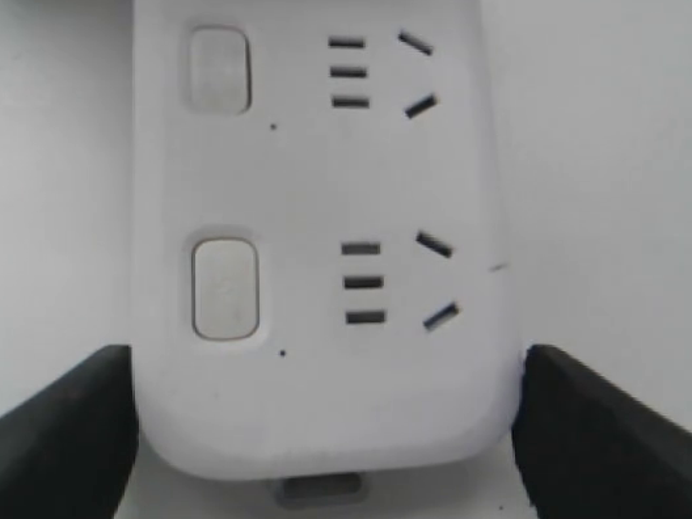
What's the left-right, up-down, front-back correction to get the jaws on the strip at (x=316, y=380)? Left 0.3 cm, up 1.2 cm, back 0.7 cm.
